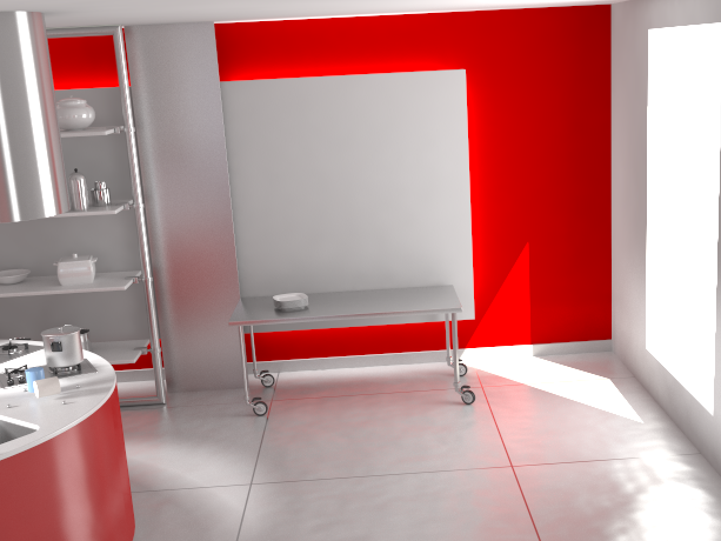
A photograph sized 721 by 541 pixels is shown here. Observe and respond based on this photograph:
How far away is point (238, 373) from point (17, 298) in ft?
5.46

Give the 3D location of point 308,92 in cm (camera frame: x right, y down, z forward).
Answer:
(-35, -123, 739)

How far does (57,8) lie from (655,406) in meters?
4.32

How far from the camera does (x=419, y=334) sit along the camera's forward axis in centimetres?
804

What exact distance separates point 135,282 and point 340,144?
1.72 metres

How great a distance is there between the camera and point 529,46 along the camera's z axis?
762cm

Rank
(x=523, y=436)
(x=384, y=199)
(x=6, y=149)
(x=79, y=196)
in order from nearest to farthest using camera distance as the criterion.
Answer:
(x=6, y=149)
(x=523, y=436)
(x=79, y=196)
(x=384, y=199)

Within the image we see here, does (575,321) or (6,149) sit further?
(575,321)

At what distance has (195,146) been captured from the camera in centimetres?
739

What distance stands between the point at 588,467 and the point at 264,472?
1.89 metres

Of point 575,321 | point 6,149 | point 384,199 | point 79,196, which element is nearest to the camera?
point 6,149

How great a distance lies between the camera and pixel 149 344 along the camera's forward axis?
805 centimetres

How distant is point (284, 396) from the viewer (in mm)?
7472

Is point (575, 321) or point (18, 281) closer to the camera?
point (18, 281)

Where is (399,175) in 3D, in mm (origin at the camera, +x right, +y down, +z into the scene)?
(280, -673, 7500)

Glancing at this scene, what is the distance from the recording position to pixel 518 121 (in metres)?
7.72

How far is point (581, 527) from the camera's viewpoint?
16.7 feet

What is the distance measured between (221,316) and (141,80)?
1728 millimetres

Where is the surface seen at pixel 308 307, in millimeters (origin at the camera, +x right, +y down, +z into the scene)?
(-352, 256, 7178)

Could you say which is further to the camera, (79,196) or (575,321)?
(575,321)

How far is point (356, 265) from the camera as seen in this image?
25.0 ft

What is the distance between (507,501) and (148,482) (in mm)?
2098

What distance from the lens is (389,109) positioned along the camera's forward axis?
24.3 ft
